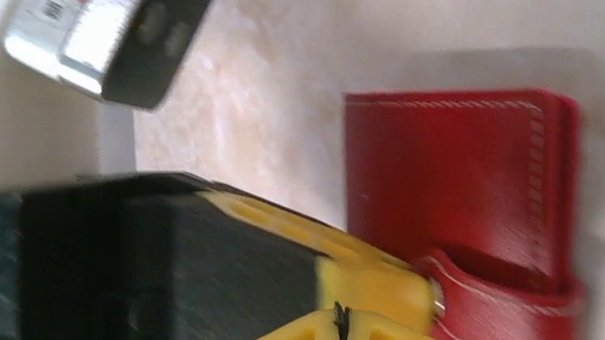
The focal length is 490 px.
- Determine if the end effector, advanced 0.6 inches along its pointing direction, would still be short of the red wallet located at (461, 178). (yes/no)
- yes
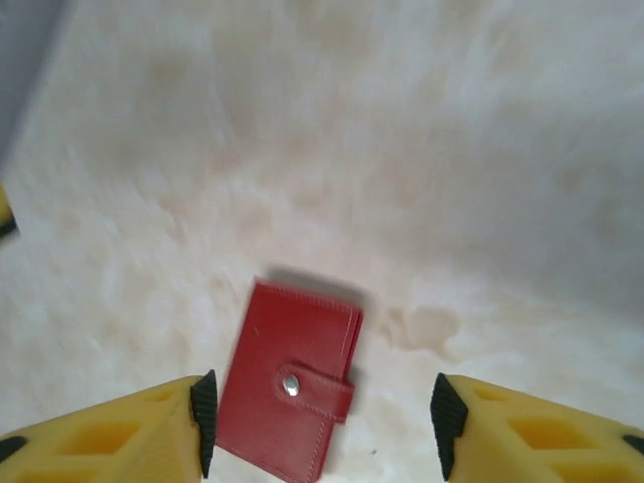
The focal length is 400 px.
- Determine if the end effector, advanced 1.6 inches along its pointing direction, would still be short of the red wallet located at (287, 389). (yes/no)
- yes
